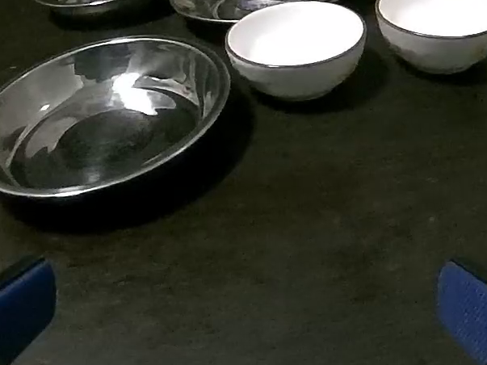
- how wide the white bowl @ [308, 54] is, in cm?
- 8.4 cm
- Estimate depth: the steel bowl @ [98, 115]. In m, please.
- 0.376 m
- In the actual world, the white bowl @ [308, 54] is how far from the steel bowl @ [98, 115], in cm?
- 13.9 cm
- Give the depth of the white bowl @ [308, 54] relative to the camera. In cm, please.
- 37.0 cm
